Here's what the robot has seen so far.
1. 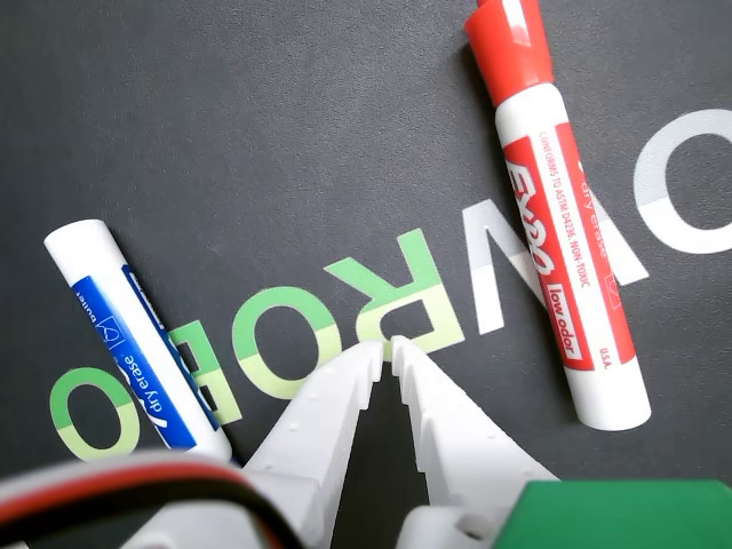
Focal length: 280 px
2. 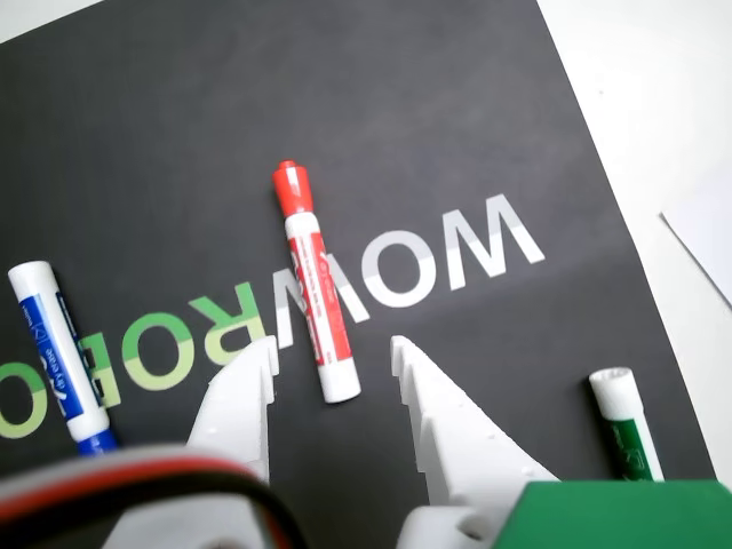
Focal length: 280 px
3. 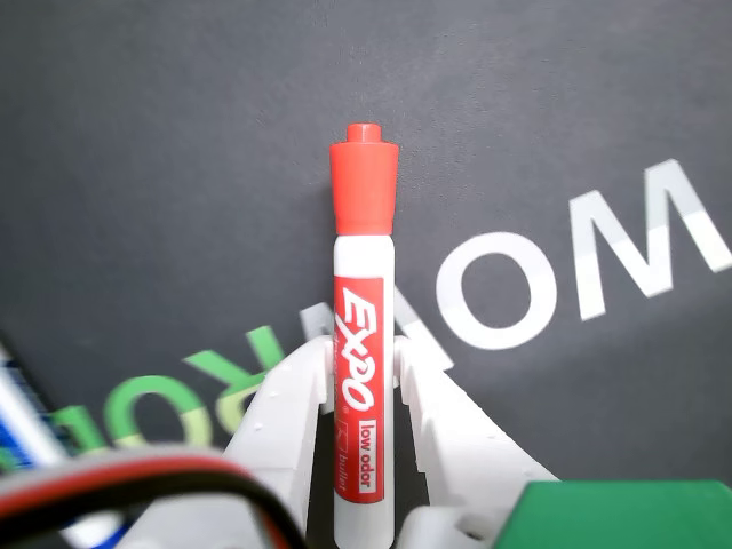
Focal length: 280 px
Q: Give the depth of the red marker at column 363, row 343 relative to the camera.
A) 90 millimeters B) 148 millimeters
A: A) 90 millimeters
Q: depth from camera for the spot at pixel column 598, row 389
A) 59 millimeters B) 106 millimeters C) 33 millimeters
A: B) 106 millimeters
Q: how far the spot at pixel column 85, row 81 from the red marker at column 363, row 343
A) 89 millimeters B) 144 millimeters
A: B) 144 millimeters
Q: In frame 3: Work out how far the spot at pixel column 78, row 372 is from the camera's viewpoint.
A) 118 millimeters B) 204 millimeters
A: A) 118 millimeters
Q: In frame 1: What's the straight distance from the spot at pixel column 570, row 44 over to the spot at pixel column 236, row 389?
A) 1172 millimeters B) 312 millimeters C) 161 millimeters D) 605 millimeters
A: C) 161 millimeters
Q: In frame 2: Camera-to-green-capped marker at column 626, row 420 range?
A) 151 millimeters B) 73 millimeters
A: A) 151 millimeters
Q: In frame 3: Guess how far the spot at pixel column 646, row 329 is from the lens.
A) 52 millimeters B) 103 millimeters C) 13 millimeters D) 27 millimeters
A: B) 103 millimeters
